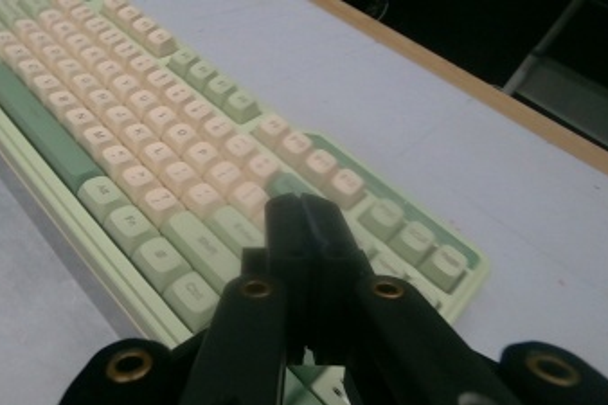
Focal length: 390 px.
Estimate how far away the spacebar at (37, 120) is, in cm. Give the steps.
True span: about 1.7 cm
Endpoints: (23, 132), (48, 111)
Apparent span = sqrt((48 - 23)^2 + (132 - 111)^2) = 33 px
Distance from the camera = focal length * true span / apparent span = 390 * 1.7 / 33 = 20.1 cm
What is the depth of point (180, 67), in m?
0.259
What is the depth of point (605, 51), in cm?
124.0
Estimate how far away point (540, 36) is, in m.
1.328
